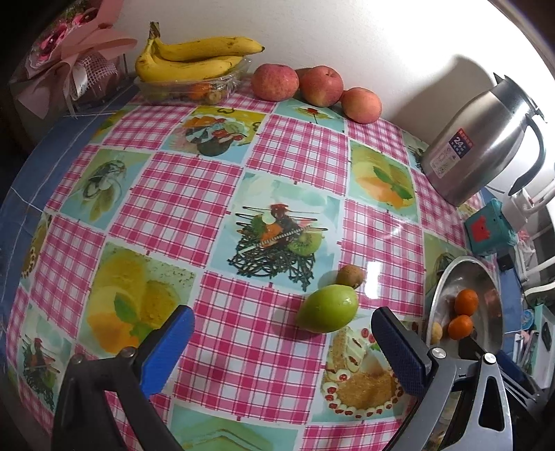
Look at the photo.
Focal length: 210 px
Between pixel (446, 267) and pixel (284, 367), what's the distance? Report lengths in cm. Round it.
Answer:
25 centimeters
Distance, pixel (262, 129) to pixel (140, 205)? Report lengths in cm. Round it.
Answer:
19 centimeters
Looking at this photo, what's the depth of pixel (262, 129)? Report lengths in cm. Round it.
Answer:
26 centimeters
Give the depth of pixel (280, 161) relative to the camera. Report lengths in cm. Round it.
Answer:
25 centimeters
Say the depth of pixel (140, 205). Report lengths in cm. Round it.
Answer:
20 centimeters
Where along the depth axis is pixel (145, 230), counting from the camera? Report lengths in cm. Round it.
Answer:
19 centimeters
Not the pixel distance, the real one: how far is pixel (237, 327) from pixel (280, 161)? Report lengths in cm. Round it.
Answer:
19 centimeters
